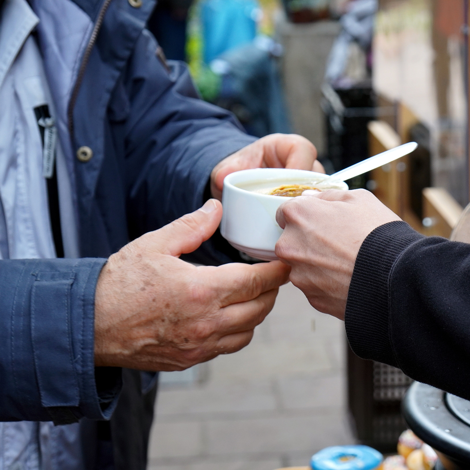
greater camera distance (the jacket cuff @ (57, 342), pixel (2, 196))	pixel (2, 196)
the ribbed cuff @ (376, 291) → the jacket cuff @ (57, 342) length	263 mm
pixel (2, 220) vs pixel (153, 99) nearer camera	pixel (2, 220)
